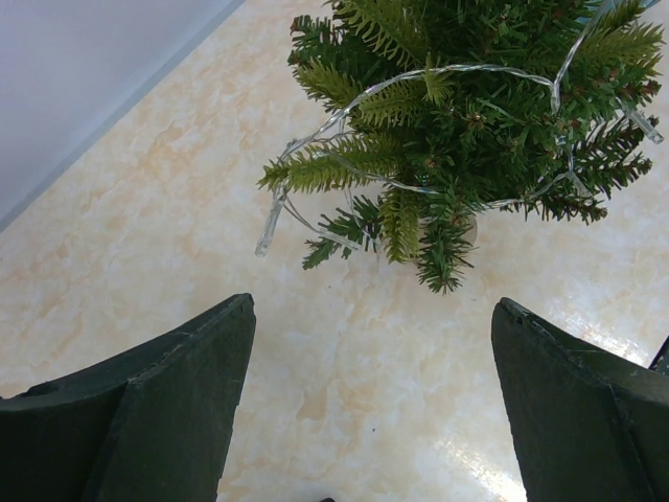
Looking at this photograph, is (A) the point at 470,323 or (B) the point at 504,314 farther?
(A) the point at 470,323

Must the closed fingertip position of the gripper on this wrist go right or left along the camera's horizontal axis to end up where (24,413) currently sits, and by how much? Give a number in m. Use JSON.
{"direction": "left", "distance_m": 0.048}

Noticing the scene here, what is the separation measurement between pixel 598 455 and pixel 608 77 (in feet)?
0.56

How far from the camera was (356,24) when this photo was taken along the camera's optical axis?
17.6 cm

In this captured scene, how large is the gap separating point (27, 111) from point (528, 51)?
624mm

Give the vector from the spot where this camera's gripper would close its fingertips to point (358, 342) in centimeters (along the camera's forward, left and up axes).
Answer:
(33.9, -1.5, -7.9)

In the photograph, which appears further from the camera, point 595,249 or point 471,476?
point 595,249

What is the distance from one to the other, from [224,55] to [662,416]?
69.6 cm

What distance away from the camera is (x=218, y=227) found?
1.845ft

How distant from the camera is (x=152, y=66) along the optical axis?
2.204ft

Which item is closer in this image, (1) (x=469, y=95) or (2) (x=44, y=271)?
(1) (x=469, y=95)

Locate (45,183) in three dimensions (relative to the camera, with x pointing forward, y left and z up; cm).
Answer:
(63.7, 39.0, 9.1)

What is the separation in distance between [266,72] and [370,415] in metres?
0.47

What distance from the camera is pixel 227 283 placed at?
53.6cm

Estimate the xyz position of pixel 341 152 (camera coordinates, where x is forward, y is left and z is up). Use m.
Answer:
(0.204, -0.003, 0.044)

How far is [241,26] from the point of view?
26.26 inches

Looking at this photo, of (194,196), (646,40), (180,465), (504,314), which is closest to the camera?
(180,465)

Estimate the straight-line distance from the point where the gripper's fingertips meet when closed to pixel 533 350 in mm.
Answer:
57

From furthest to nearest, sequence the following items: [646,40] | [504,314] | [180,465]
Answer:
[646,40]
[504,314]
[180,465]

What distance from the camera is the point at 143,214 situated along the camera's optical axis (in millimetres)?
586

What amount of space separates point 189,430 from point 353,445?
38.8 centimetres

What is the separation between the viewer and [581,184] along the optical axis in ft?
0.74

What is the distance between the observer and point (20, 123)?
1.931 feet

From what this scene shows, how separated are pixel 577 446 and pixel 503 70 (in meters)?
0.14

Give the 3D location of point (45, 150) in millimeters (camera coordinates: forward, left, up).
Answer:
(632, 387, 136)

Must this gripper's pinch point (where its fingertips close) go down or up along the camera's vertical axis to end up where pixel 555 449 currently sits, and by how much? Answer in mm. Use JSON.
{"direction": "down", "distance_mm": 23}

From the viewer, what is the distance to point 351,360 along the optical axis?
48.2 cm
